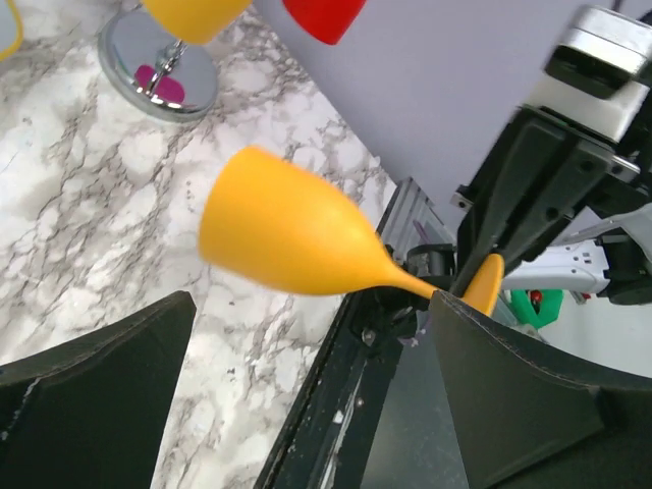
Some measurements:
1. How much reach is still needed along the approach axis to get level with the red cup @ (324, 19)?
394 mm
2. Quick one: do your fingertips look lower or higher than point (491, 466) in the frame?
higher
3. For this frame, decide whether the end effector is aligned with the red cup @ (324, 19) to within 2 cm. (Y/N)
N
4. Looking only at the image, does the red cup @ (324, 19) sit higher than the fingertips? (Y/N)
Y
